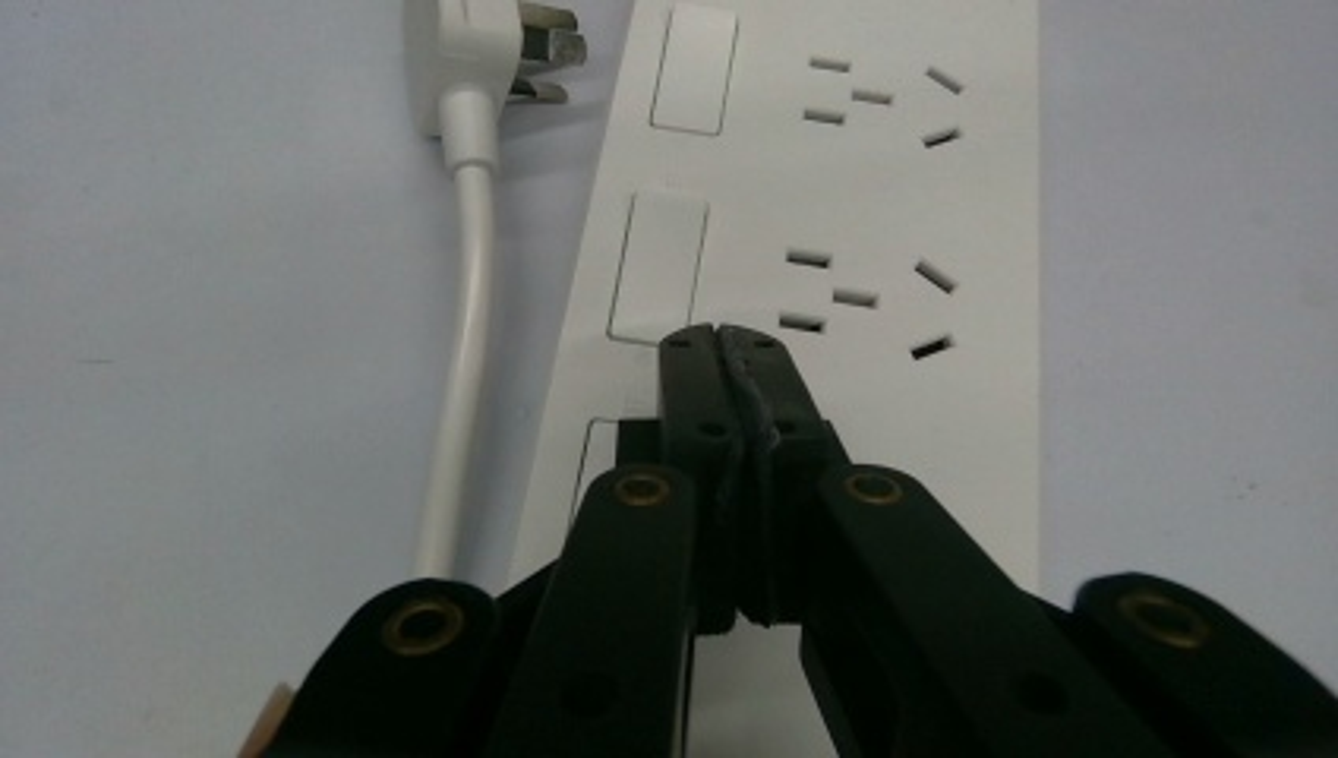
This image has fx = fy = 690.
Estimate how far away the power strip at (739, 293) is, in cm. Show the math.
Real size ~ 8.6 cm
Edge pixels: (572, 293), (1036, 293)
Size in the image = 1036 - 572 = 464 px
Distance = focal length * real size / size in the image = 690 * 8.6 / 464 = 12.8 cm
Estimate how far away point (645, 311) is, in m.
0.123
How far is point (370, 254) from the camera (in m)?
0.152
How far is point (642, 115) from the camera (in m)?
0.135
